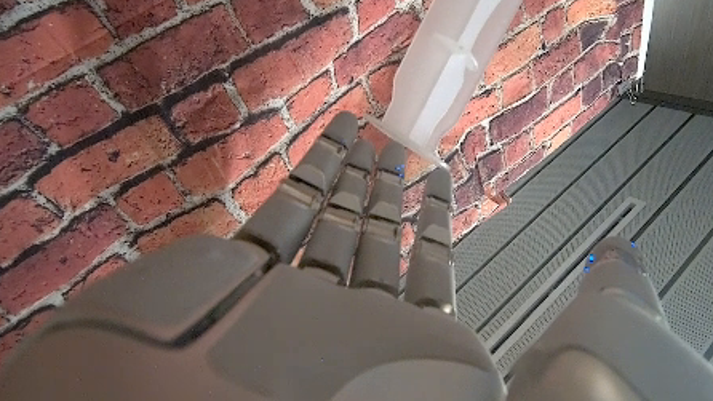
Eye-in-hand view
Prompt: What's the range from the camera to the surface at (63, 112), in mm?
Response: It's about 530mm away.

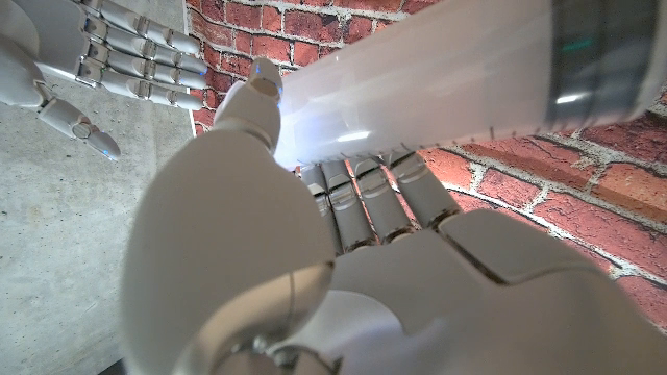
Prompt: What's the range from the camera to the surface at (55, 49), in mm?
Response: It's about 218mm away.

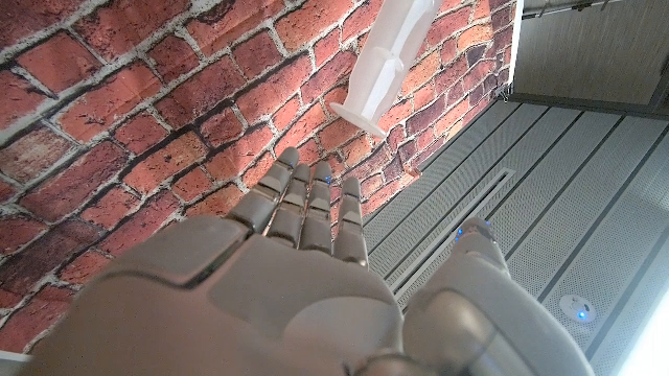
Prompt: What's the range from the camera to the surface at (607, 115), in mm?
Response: It's about 1626mm away.

